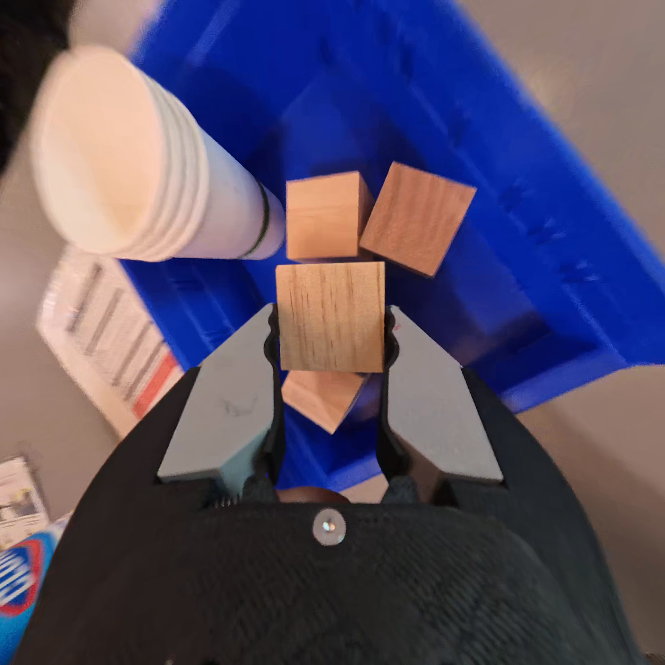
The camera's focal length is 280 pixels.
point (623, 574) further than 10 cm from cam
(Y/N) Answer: Y
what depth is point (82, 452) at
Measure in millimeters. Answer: 411 mm
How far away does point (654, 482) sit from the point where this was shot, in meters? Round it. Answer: 0.18 m
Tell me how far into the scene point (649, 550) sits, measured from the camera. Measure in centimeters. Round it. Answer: 19 cm
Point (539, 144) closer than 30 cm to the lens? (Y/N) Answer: Y
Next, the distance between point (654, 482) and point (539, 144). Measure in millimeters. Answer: 230 mm
